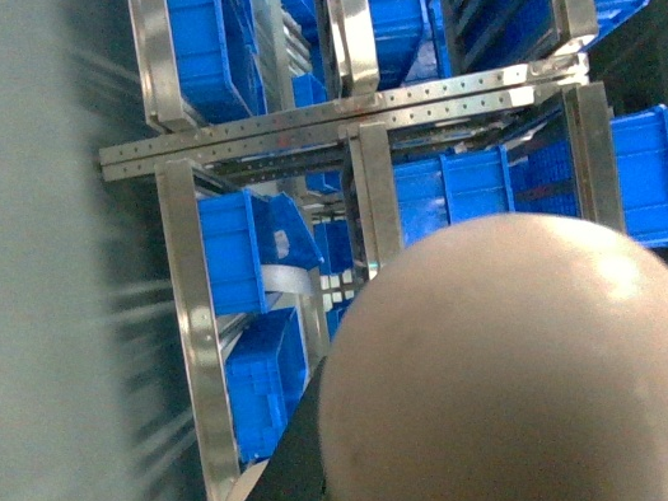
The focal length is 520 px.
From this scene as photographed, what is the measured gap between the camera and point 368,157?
1.381 metres

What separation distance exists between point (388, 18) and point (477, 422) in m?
1.494

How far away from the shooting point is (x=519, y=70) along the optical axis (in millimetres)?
1424

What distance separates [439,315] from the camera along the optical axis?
0.222ft

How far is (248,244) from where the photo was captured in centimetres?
143.9

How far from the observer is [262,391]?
5.056 feet

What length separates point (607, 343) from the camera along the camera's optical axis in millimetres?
61

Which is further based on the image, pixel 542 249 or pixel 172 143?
pixel 172 143

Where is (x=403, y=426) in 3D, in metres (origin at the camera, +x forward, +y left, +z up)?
(0.065, -0.009, -0.022)

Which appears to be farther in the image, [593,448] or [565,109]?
[565,109]

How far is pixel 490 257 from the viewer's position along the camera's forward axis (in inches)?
2.79

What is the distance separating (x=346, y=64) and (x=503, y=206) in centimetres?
56.3

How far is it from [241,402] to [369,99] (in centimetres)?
97.7

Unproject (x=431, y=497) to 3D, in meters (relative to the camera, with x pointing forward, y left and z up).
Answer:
(0.062, -0.012, -0.030)

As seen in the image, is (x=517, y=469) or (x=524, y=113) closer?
(x=517, y=469)

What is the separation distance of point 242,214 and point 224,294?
234 mm

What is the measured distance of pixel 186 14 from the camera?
1.466 metres

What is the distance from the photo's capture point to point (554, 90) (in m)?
1.446

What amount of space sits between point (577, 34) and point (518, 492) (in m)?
1.541

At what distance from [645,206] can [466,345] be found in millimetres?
1475

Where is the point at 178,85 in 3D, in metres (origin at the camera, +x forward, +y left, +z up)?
(1.417, 0.426, 0.455)
